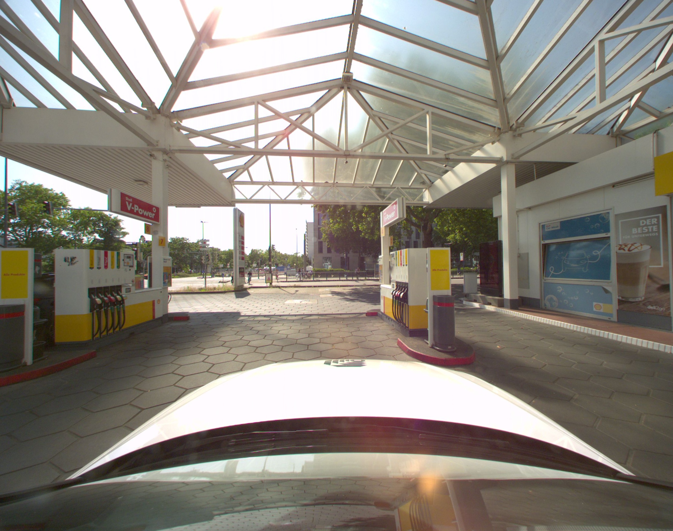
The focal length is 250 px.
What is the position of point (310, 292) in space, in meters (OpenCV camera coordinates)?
(-2.11, 1.89, 17.06)

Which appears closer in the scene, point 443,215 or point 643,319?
point 643,319

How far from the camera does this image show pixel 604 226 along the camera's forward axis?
21.1 feet

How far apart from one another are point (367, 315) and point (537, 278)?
582 centimetres

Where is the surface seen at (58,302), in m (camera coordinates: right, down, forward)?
(-5.15, 0.69, 4.57)

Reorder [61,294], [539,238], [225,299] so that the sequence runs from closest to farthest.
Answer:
[61,294] < [539,238] < [225,299]

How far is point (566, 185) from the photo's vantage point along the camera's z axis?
23.6 feet

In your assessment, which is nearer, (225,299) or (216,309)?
(216,309)

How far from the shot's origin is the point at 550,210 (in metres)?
7.85

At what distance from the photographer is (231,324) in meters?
7.07

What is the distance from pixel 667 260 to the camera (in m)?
5.25

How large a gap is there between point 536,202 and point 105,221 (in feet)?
239

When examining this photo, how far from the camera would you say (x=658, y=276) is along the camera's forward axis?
17.8 ft

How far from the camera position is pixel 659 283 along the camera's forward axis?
5.42 meters

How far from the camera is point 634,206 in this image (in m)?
5.82

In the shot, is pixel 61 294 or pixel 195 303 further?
pixel 195 303

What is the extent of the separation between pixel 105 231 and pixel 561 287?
7418 centimetres

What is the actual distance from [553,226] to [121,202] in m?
11.8

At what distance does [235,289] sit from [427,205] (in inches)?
518

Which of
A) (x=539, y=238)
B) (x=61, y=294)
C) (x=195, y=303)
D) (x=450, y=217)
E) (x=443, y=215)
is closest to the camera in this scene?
(x=61, y=294)

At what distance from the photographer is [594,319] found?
6.48m

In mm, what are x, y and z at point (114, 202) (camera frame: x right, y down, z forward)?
(-5053, -1352, 5606)

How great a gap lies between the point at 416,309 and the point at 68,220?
7587cm
